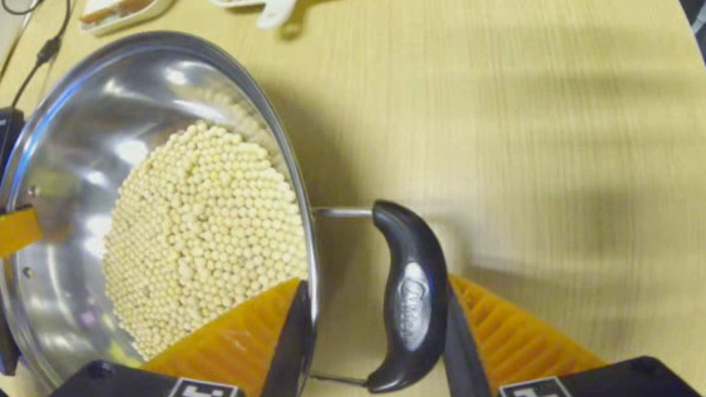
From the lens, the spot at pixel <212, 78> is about 20.1 cm away.
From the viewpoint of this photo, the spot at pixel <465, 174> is 20.3 cm away.
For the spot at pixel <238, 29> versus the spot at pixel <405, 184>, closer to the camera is the spot at pixel <405, 184>.
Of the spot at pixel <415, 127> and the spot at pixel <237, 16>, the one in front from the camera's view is the spot at pixel <415, 127>.
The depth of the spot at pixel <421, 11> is 22.6 cm.
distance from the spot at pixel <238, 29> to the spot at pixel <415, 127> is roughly 17.0 cm
